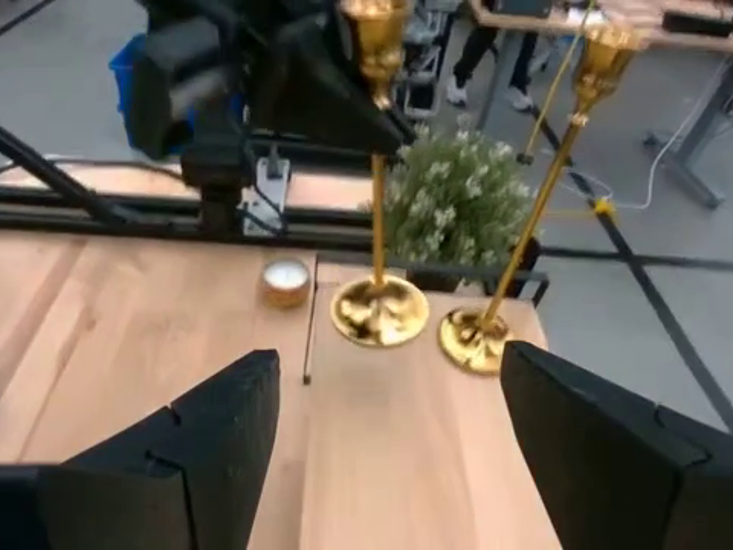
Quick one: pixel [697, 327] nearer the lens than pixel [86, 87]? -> Yes.
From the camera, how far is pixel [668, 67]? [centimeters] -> 426 centimetres.
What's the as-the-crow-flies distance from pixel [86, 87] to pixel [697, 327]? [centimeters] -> 329 centimetres.
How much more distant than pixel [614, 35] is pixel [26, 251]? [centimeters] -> 37 centimetres.
